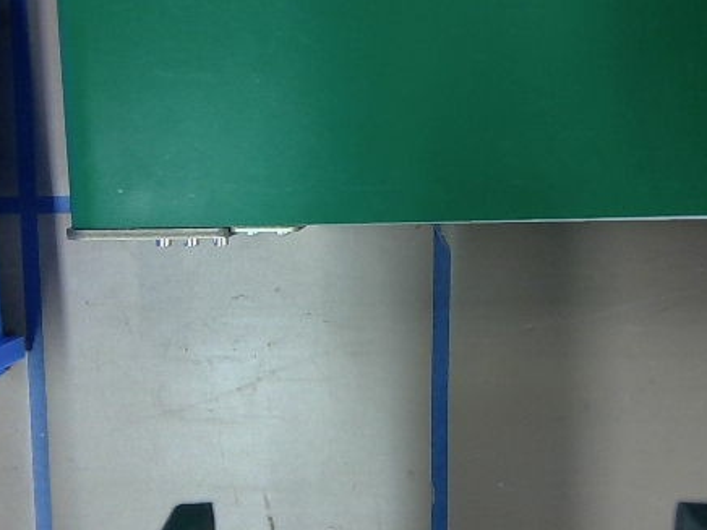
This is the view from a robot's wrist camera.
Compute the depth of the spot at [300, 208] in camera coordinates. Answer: 36.8 cm.
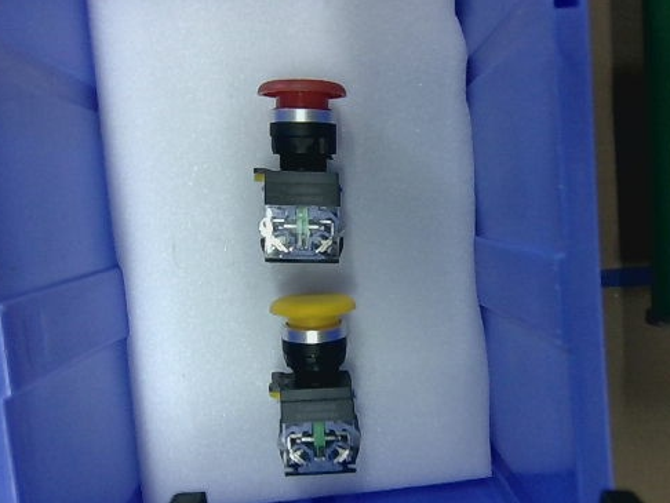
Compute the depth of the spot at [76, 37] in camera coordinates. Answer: 28.7 cm.
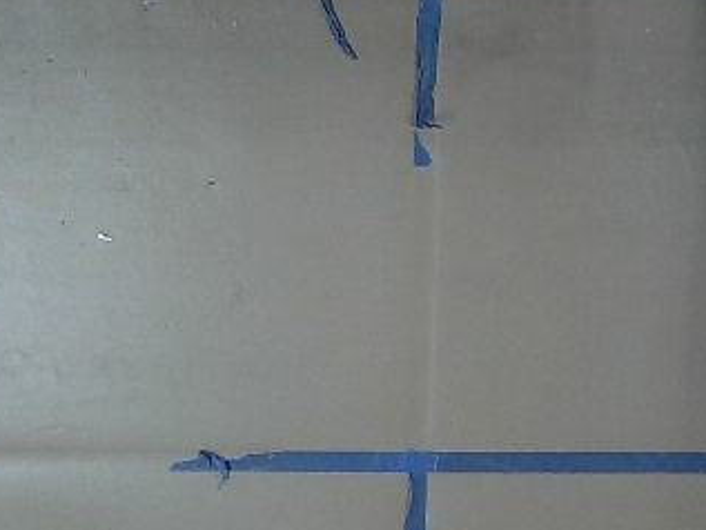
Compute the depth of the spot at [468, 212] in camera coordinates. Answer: 45.9 cm.
